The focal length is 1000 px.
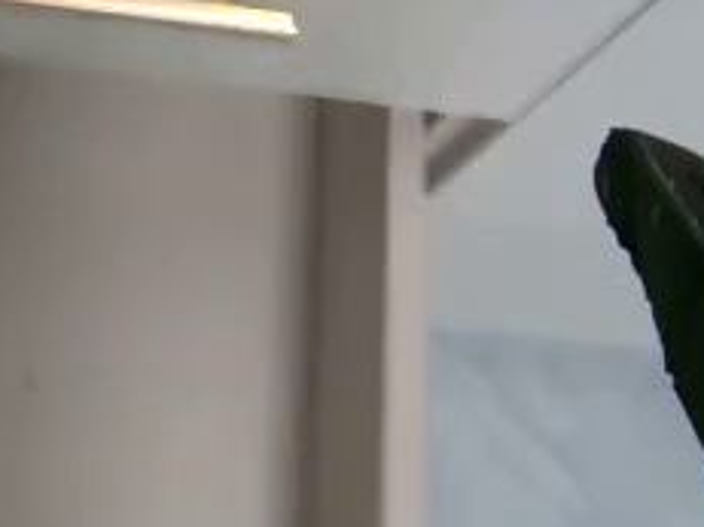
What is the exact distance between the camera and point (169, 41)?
0.386 metres

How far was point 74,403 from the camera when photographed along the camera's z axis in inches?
20.90

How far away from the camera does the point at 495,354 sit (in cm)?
98.2

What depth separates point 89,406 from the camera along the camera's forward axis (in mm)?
533

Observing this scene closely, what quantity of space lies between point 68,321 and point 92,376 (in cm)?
3.3

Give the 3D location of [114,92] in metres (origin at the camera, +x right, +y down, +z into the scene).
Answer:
(-0.140, -0.101, 0.569)

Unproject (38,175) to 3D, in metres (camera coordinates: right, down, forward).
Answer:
(-0.180, -0.050, 0.550)

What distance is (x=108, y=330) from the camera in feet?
1.785

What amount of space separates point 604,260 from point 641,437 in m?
0.358

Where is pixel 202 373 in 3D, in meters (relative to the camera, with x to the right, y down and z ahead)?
(-0.084, 0.060, 0.555)

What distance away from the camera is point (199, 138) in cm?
57.8

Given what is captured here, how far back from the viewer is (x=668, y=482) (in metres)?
1.019

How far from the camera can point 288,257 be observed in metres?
0.579

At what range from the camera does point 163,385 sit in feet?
1.792
